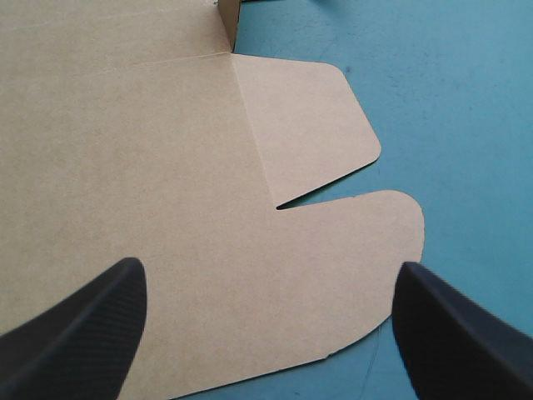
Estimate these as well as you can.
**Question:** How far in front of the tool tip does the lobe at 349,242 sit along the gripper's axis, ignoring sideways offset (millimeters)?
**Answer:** 145 millimeters

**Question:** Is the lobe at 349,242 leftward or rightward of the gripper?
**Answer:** right

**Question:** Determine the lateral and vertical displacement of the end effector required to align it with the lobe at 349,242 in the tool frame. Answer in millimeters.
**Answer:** right 55 millimeters, down 66 millimeters

